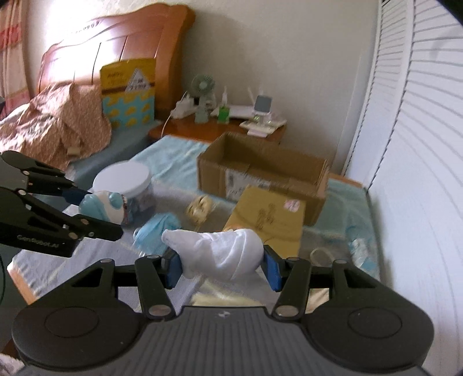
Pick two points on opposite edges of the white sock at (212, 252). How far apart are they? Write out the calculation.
Real size ~ 2.8 cm
Edges: (212, 233), (212, 277)
Apparent size = 277 - 233 = 44 px
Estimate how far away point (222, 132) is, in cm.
79.6
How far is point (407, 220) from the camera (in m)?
0.255
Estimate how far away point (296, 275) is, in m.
0.081
